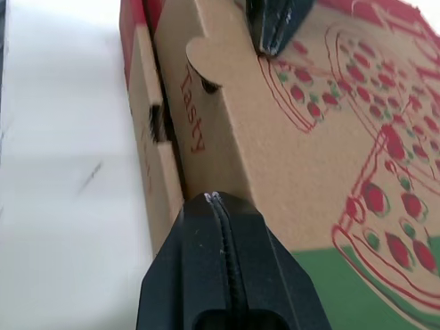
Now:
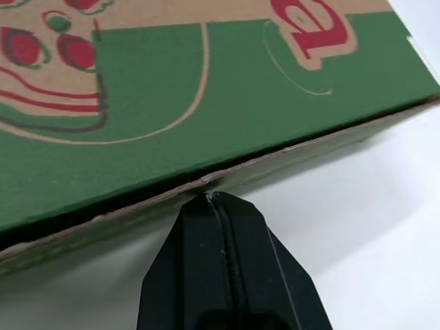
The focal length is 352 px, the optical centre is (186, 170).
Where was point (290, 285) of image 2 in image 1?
on the gripper
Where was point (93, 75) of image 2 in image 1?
[439, 278]
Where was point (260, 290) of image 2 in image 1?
on the gripper
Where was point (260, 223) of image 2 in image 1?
on the gripper
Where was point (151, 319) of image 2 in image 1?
on the gripper
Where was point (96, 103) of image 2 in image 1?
out of view
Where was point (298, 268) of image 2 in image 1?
on the gripper
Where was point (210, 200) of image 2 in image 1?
on the gripper
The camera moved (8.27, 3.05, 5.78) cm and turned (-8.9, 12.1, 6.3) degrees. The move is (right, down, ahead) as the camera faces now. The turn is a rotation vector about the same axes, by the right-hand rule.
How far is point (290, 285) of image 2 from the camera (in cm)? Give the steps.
In image 1: it moves with the camera, so can't triangulate
Estimated depth ≈ 6.4 cm
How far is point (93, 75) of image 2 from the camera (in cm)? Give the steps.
In image 1: (439, 278)
Lens distortion: too large to triangulate
Estimated depth ≈ 8.0 cm
